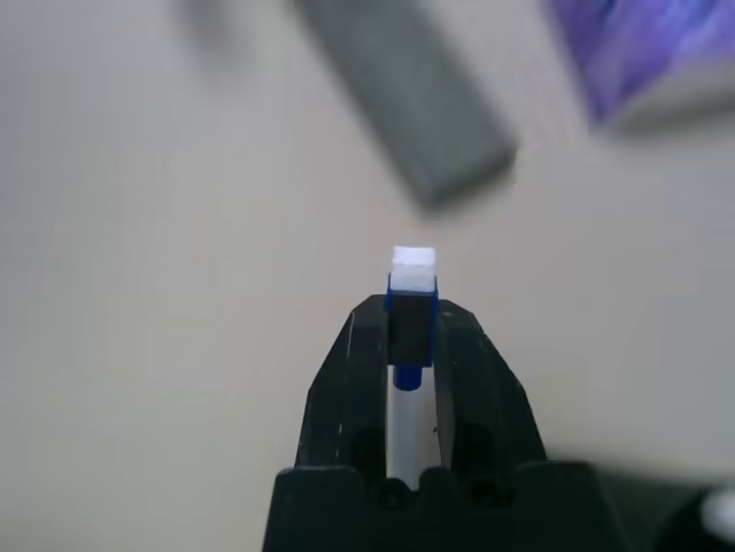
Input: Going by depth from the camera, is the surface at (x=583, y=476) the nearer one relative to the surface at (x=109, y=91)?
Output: yes
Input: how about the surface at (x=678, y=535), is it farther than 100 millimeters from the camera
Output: yes
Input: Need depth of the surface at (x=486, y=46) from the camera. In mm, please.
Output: 274
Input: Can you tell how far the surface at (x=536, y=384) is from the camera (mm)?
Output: 234
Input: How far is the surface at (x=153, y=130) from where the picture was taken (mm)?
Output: 233
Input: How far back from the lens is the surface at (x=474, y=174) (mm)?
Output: 248
